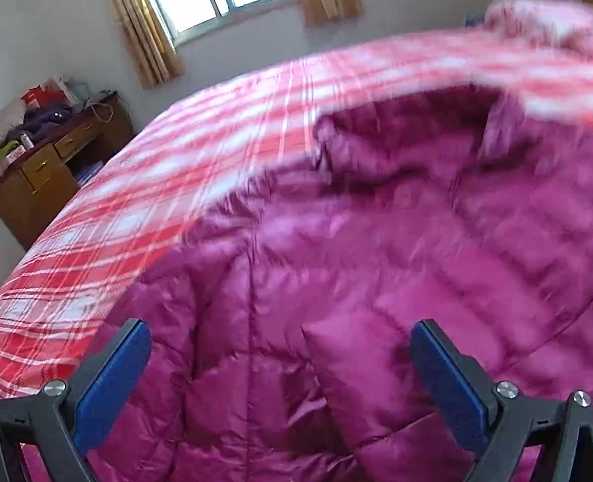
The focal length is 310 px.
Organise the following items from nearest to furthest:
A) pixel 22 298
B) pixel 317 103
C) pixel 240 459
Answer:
pixel 240 459
pixel 22 298
pixel 317 103

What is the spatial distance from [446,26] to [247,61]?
1.39 metres

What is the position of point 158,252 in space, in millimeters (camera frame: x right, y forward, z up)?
(-153, 324, -14)

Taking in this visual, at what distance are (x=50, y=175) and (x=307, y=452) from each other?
1.93 m

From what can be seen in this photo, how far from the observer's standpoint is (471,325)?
0.14 metres

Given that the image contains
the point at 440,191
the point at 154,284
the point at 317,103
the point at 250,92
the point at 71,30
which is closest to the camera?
the point at 154,284

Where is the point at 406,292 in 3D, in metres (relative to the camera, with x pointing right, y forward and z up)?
(0.062, 0.166, -0.029)

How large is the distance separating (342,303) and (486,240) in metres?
0.10

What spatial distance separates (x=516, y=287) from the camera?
0.14m

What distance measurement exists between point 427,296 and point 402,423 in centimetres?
7.7

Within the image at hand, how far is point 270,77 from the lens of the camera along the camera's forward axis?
926 millimetres

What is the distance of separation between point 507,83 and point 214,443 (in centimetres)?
60.8

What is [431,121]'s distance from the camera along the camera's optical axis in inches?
12.18

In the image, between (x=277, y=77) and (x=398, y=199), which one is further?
(x=277, y=77)

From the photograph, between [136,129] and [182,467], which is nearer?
[182,467]

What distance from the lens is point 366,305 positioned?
0.544ft

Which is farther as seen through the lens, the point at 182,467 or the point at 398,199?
the point at 398,199

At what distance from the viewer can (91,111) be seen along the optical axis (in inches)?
67.18

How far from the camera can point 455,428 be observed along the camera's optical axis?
0.233 ft

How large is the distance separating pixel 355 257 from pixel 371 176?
0.292 feet

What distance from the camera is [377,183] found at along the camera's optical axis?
258 mm

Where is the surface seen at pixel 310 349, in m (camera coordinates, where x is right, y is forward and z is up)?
(0.007, 0.142, -0.051)

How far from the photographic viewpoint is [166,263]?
0.21m
